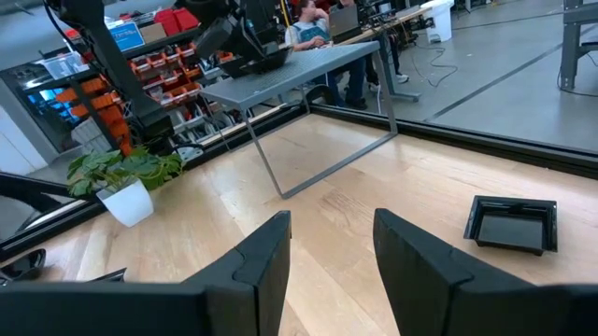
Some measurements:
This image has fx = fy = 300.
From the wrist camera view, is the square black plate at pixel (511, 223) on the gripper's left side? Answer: No
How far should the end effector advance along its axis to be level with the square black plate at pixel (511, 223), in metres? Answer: 0.137 m
